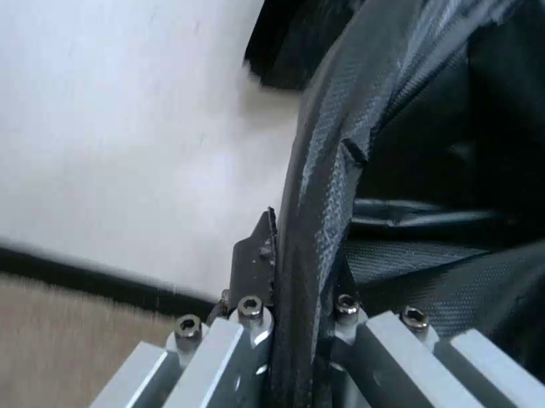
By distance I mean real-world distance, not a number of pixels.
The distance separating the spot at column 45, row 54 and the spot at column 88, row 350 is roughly 343 millimetres.
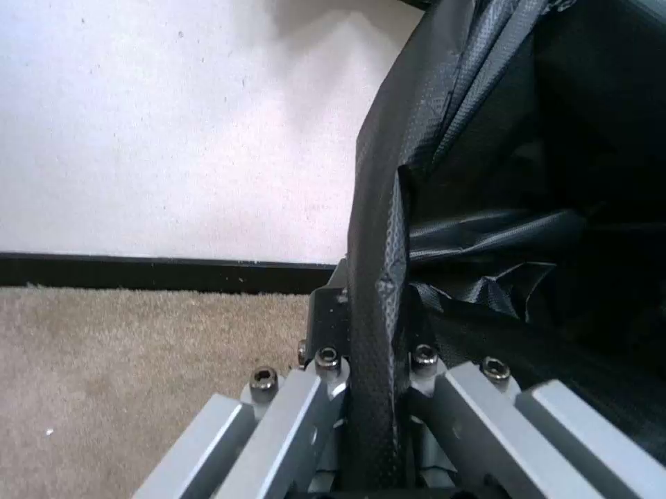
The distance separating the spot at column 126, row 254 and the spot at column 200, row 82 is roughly 262 millimetres.
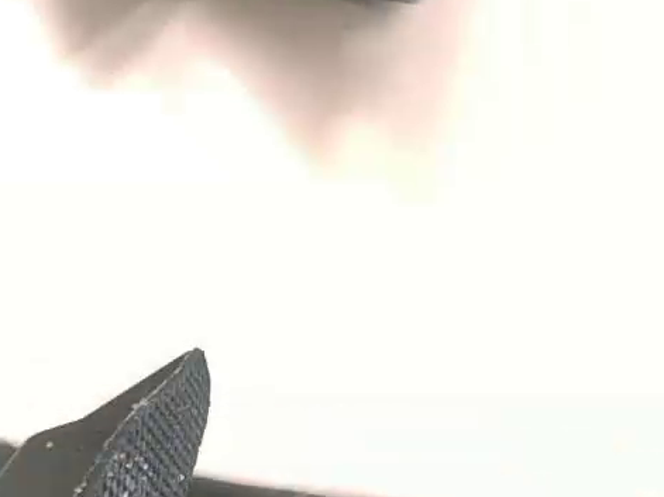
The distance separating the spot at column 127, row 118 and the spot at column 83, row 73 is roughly 37 millimetres.
